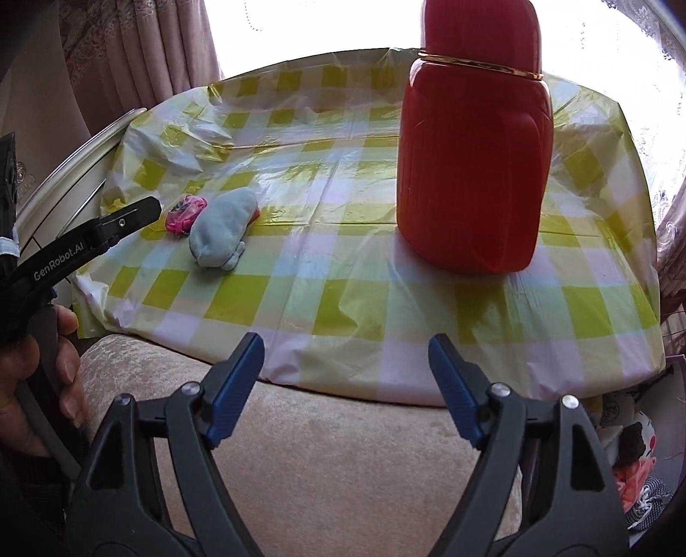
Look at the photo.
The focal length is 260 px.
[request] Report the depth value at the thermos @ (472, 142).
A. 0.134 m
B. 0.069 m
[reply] A
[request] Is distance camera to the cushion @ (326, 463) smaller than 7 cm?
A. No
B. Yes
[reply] A
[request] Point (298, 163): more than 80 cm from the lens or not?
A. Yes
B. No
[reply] B
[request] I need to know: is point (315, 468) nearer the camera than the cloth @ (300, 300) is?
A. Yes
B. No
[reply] A
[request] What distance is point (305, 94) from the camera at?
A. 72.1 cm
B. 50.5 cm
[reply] B
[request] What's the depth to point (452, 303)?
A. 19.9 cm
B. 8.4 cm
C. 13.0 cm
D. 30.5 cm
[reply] A
